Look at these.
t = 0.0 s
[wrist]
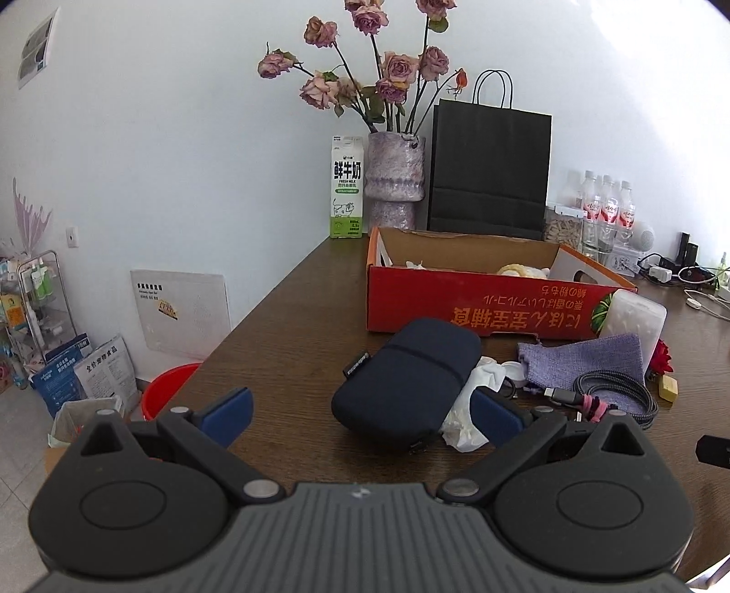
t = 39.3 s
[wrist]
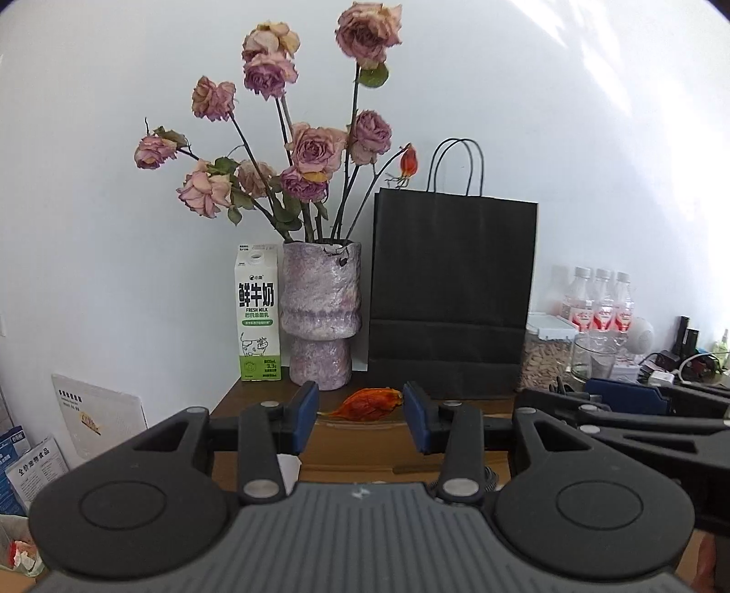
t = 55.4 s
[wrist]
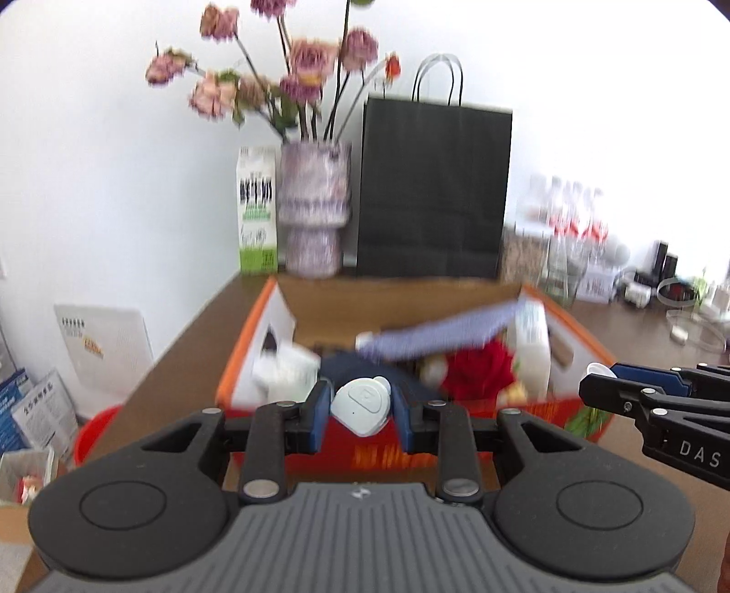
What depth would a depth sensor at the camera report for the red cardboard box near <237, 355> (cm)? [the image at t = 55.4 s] 24.5 centimetres, roughly.
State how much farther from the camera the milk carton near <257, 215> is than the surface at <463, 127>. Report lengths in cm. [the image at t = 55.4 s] Just about 7.8 centimetres.
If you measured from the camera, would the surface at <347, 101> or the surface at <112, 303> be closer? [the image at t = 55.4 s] Should be the surface at <347, 101>.
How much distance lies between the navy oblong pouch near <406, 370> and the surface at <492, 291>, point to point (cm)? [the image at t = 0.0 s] I'd say 14.9 centimetres.
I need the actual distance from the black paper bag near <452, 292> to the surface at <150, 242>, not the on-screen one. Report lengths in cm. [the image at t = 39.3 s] Straight line: 61.8 centimetres.
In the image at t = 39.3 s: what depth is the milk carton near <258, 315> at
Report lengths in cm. Close to 54.9 centimetres.
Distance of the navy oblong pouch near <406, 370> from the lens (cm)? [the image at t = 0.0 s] Maybe 23.0 centimetres.
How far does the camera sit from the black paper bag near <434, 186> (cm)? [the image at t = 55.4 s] Roughly 55.0 centimetres from the viewpoint.
